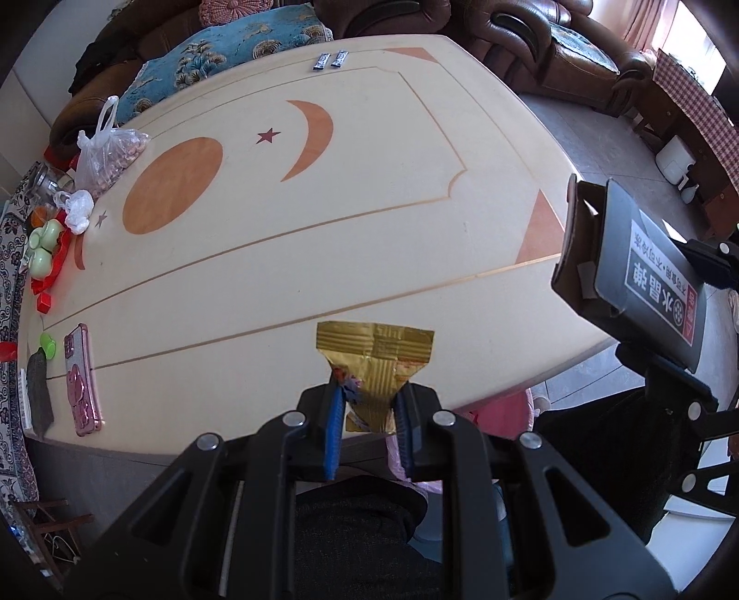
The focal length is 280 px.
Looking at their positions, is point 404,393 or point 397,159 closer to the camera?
point 404,393

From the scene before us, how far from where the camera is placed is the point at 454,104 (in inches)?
14.58

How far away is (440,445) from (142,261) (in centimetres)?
41.2

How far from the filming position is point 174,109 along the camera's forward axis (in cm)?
42.1

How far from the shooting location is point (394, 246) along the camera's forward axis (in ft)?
0.94

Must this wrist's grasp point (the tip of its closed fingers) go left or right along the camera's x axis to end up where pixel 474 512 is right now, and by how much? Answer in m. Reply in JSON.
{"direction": "right", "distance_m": 0.022}

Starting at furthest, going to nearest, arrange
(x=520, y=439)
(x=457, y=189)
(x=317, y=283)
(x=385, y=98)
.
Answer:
1. (x=385, y=98)
2. (x=457, y=189)
3. (x=317, y=283)
4. (x=520, y=439)

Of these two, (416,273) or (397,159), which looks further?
(397,159)

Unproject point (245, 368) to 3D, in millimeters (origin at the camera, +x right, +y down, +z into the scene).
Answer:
(-120, 69, 252)

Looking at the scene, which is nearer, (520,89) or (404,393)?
(404,393)

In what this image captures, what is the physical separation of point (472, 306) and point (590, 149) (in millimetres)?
1459

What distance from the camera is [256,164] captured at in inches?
13.16

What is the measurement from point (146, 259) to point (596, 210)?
1.458ft

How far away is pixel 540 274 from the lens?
275 mm

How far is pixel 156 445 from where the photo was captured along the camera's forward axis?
0.731 feet

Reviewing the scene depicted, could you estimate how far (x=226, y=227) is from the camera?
0.30 m

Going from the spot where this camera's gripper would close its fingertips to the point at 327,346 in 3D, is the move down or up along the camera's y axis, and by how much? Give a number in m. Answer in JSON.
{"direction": "up", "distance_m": 0.018}

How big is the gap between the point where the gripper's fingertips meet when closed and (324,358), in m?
0.13

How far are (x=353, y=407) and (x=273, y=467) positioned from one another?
0.05 m

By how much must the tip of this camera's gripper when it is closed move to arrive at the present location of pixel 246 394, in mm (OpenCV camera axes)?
(-119, 59, 114)

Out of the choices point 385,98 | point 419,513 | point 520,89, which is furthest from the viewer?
point 520,89

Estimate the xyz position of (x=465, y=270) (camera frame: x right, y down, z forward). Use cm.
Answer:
(9.8, -2.7, 27.8)

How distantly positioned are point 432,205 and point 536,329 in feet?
0.58

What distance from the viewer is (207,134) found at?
0.37 meters

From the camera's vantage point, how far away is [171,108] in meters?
0.43

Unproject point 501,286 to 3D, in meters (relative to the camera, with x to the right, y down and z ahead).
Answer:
(0.136, -0.011, 0.271)

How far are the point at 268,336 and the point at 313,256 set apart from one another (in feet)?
0.30
